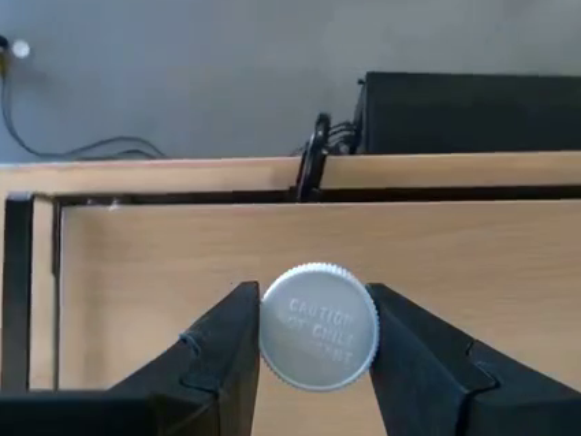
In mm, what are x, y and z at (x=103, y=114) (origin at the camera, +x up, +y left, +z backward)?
(281, 509, -1190)

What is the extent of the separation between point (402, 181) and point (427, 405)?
10.56 inches

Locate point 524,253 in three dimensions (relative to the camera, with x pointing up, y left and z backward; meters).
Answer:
(-0.015, -0.095, -0.182)

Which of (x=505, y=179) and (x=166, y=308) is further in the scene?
(x=505, y=179)

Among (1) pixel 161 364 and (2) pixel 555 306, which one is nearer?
(1) pixel 161 364

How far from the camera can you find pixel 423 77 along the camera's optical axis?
0.69m

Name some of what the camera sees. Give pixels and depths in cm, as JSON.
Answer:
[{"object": "thin black post", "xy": [17, 290], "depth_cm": 16.3}, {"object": "medicine bottle", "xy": [316, 327], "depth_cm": 9.5}]

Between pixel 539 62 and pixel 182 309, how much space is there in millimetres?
1230

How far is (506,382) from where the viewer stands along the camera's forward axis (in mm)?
62

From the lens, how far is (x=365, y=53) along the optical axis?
3.807 feet

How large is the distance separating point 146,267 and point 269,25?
1129 mm

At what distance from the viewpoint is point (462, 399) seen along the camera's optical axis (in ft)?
0.20

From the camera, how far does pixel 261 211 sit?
0.616ft

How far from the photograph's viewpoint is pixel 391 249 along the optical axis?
18.5 cm

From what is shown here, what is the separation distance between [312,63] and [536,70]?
0.56 meters

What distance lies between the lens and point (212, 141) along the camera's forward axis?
3.811ft

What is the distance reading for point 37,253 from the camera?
0.565 feet

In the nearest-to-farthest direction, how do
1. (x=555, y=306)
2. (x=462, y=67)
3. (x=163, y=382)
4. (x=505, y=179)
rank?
(x=163, y=382)
(x=555, y=306)
(x=505, y=179)
(x=462, y=67)
